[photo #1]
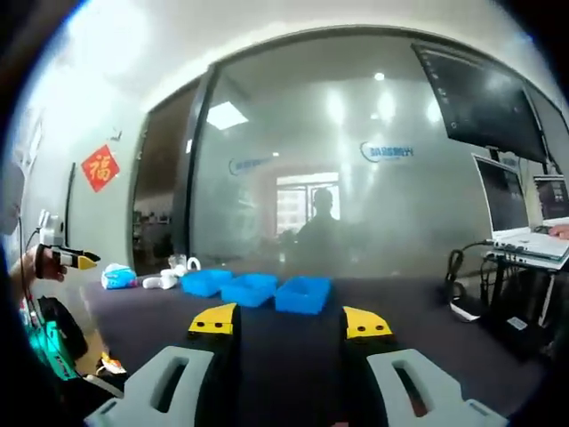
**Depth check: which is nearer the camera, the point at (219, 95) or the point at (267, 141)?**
the point at (267, 141)

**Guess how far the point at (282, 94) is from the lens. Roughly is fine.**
0.85 m

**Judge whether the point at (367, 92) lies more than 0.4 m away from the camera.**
yes

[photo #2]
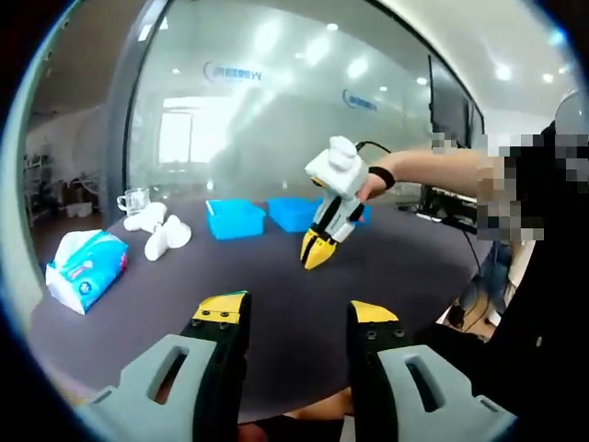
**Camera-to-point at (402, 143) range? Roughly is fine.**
1.08 m

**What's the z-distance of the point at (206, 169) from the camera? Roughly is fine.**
0.66 m

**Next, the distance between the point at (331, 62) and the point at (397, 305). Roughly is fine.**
1.00 m

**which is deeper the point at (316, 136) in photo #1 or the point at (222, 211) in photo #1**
the point at (222, 211) in photo #1

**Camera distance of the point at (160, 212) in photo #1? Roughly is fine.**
1.19 m

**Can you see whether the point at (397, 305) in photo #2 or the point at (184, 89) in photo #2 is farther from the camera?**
the point at (184, 89) in photo #2

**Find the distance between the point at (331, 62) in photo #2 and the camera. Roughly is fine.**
0.74 m

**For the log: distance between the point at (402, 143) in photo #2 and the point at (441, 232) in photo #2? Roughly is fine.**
0.77 m

